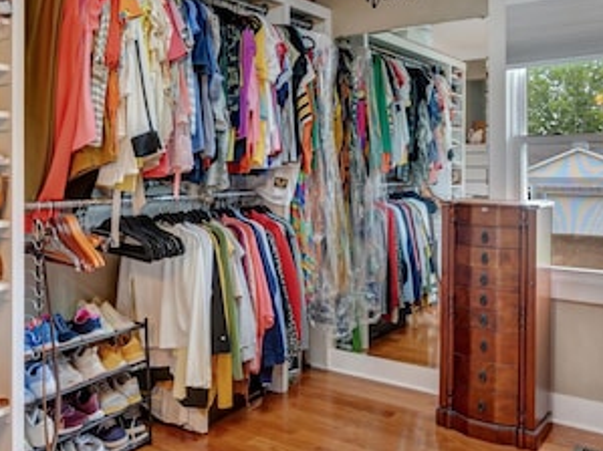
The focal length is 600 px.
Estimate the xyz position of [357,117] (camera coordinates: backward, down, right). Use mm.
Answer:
(-3377, -629, 328)

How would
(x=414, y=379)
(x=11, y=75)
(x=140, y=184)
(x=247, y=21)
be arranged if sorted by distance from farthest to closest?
(x=414, y=379) > (x=247, y=21) > (x=140, y=184) > (x=11, y=75)

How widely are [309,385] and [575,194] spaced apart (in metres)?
1.73

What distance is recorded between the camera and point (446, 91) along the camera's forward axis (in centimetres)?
320

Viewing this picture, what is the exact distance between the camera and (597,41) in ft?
8.70

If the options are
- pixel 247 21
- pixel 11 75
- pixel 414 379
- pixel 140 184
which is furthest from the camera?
pixel 414 379

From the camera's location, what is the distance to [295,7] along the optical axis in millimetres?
3185

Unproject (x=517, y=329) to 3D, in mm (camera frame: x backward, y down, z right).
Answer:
(-2608, 438, 935)

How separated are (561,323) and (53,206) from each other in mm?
2313

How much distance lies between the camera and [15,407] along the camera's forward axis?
205 centimetres

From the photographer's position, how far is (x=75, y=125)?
82.3 inches

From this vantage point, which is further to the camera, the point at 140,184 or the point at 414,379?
the point at 414,379

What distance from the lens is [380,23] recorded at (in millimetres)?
3256

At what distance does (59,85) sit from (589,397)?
8.64 feet

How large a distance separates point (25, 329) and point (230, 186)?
1285mm

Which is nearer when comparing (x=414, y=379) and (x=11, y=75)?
(x=11, y=75)

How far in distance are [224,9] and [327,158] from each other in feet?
3.20

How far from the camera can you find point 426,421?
2910mm

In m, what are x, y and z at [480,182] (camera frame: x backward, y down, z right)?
(-3.03, -0.23, 0.92)

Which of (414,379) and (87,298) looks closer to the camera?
(87,298)

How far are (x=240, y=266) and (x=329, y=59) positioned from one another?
1305mm

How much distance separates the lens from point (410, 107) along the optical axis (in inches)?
133

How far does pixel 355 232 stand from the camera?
3.47 m
